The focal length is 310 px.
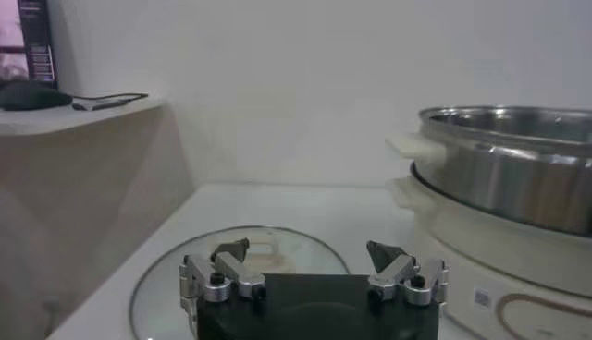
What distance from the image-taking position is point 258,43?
25.51 inches

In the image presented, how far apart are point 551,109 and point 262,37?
1.721 feet

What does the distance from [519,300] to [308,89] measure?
0.525 meters

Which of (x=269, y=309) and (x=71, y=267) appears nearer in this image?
(x=269, y=309)

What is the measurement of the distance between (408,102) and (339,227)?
320mm

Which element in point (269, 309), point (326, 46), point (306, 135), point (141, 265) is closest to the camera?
point (269, 309)

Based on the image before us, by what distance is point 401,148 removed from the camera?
32.4 centimetres

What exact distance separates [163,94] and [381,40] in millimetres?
498

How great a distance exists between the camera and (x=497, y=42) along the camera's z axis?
606 mm

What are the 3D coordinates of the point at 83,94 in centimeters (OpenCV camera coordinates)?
(-50.8, -18.2, 71.6)

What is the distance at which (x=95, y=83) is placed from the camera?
0.707 metres

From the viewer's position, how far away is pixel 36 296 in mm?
948

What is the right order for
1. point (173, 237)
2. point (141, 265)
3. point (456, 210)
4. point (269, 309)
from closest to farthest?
point (269, 309), point (456, 210), point (141, 265), point (173, 237)

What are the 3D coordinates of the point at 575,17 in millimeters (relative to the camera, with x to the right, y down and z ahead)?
(533, -295, 579)

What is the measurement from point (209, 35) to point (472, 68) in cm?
55.8

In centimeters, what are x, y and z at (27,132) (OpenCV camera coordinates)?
(-35.0, -5.0, 39.0)

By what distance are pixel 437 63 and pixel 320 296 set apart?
62.6cm

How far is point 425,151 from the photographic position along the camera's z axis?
12.24 inches

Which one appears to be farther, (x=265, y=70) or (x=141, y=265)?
(x=265, y=70)

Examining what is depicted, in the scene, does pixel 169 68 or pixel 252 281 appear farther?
pixel 169 68

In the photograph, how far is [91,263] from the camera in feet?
2.905

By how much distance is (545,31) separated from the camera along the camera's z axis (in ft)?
1.941

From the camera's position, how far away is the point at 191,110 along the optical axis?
706 millimetres
